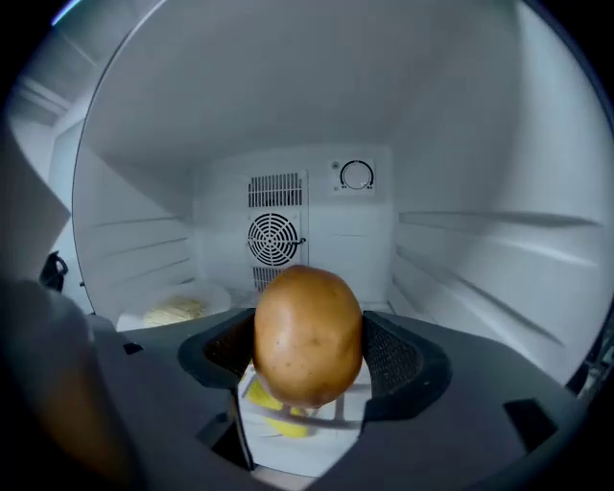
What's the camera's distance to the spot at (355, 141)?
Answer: 15.5 cm
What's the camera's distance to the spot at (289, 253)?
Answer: 20.4 cm
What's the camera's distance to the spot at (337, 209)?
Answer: 18.6 cm
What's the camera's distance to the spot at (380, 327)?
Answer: 6.2 cm
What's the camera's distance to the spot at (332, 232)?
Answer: 19.3 cm
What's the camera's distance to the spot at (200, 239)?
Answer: 24.0 cm
